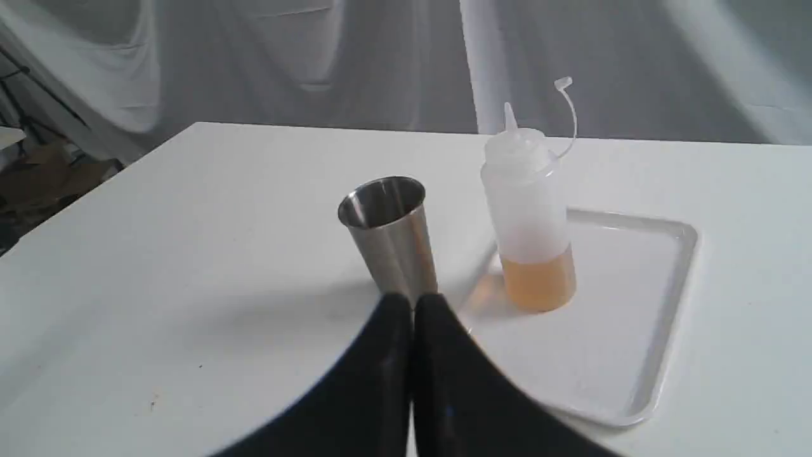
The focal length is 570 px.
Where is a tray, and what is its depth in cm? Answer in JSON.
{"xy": [634, 331], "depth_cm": 52.9}
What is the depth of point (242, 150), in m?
1.080
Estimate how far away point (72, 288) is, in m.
0.785
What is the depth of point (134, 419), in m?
0.560
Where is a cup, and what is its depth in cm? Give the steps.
Position in the image: (393, 237)
Endpoints: (363, 259), (426, 223)
Span in the image = √((426 − 363)² + (259 − 223)²) = 73 px
Physical span ≈ 7.2 cm
Distance from the camera = focal length × physical span ÷ span in the image = 570 × 7.2 ÷ 73 = 56.2 cm
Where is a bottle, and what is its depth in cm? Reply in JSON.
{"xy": [530, 216], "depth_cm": 48.7}
